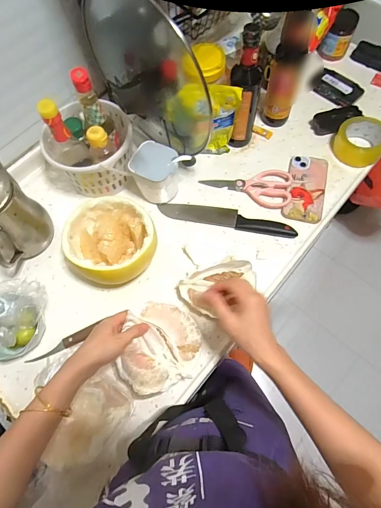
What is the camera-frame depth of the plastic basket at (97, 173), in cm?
64.4
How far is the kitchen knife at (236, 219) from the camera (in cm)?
64.7
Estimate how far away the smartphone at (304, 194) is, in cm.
66.5
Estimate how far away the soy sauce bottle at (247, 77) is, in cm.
61.5
